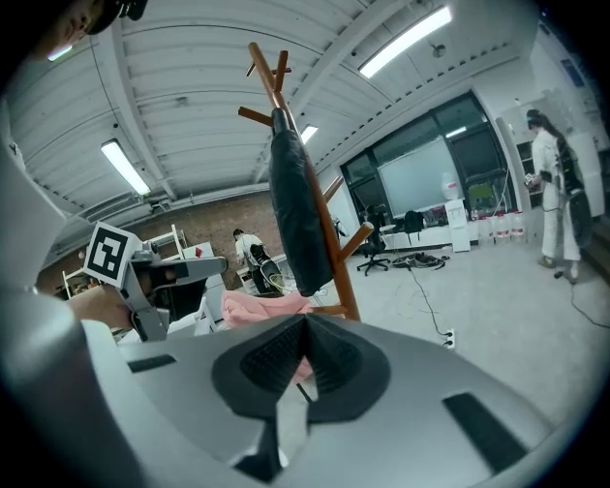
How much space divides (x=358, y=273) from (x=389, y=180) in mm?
2091

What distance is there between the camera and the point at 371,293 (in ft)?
5.736

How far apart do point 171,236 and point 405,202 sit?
14.895 feet

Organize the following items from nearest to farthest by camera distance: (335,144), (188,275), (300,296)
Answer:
(188,275), (300,296), (335,144)

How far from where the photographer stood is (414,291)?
139.7 centimetres

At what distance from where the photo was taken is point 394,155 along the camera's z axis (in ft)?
8.038

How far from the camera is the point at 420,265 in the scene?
1.816 meters

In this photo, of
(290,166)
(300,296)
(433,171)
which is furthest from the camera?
(433,171)

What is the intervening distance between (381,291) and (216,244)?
311.6cm

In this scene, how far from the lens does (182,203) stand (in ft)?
7.538

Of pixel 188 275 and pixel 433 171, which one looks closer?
pixel 188 275

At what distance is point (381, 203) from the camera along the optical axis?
10.005 feet

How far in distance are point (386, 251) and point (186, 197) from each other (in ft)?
14.951

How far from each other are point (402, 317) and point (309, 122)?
9.495 feet

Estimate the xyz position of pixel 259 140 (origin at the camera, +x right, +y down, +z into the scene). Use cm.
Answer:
(-74.3, -169.1, 203.8)

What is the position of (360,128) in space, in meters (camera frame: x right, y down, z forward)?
(1.125, -2.343, 2.373)

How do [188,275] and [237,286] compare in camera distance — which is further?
[237,286]

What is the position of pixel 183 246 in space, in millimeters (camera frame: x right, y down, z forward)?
(-2419, 58, 2421)

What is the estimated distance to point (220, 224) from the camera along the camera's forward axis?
2.891m

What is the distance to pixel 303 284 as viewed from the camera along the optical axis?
20.9cm

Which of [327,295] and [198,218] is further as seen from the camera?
[198,218]

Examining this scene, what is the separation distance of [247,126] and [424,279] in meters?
3.129

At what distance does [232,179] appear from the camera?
290.9cm
